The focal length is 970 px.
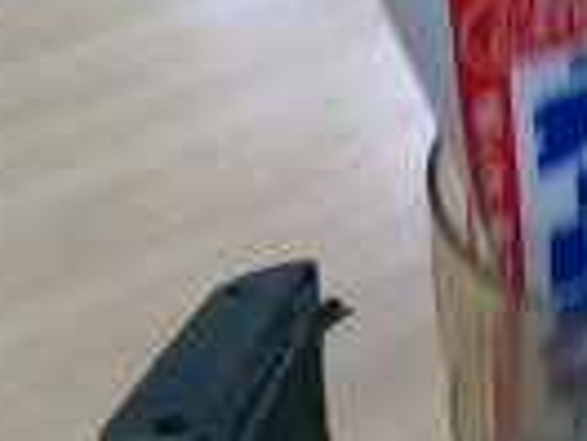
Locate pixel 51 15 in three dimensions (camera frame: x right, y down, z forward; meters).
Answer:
(-0.097, -0.084, 0.433)

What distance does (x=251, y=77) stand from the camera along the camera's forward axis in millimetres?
383

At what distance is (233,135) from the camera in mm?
357

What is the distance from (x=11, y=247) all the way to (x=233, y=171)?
74mm

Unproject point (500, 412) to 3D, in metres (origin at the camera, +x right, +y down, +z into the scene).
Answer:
(0.037, 0.034, 0.168)

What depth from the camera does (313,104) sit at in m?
0.37

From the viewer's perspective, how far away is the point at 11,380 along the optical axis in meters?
0.28

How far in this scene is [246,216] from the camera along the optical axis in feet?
1.06

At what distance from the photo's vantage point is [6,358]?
290mm

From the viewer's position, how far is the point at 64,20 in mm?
429

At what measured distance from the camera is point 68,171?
353 millimetres

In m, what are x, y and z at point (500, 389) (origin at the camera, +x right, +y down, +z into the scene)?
(0.036, 0.029, 0.164)

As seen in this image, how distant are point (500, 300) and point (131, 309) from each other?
171 millimetres

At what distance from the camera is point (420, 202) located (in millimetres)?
317

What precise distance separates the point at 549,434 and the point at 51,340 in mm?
172

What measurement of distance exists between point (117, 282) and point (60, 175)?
60 millimetres
